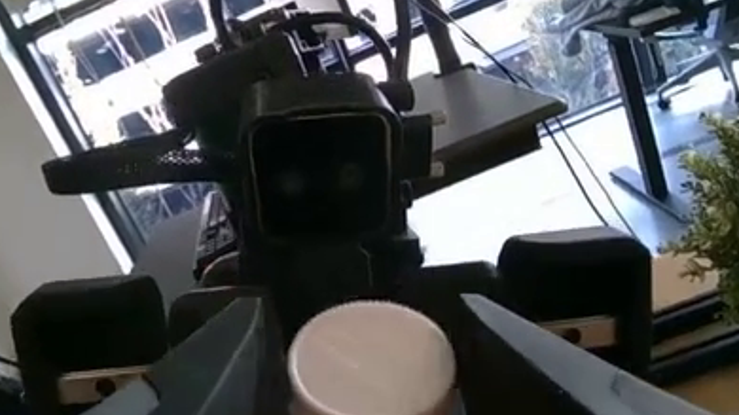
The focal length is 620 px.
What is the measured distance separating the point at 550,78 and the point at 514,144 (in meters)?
2.671

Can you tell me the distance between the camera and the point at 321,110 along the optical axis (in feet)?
0.606

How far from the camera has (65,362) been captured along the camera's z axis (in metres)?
0.171

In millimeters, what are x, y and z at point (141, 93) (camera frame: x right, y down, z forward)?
(-1207, -601, 3136)

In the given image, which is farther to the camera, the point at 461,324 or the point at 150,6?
the point at 150,6

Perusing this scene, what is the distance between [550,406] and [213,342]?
0.144ft

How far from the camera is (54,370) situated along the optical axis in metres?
0.170

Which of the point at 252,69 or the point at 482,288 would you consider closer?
the point at 482,288

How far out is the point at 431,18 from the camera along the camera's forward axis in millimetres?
1265

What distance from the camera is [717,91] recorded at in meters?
3.238

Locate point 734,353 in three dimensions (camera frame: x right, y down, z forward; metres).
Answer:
(0.293, 0.118, 0.522)

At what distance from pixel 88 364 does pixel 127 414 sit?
4.99 inches

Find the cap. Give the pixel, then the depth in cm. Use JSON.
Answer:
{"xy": [368, 370], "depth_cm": 9.8}

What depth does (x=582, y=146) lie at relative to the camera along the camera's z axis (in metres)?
3.229

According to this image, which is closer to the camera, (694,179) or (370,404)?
(370,404)

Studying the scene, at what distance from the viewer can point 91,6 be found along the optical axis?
2.940m

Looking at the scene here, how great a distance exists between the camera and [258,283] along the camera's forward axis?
194 millimetres

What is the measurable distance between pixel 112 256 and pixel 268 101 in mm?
3311
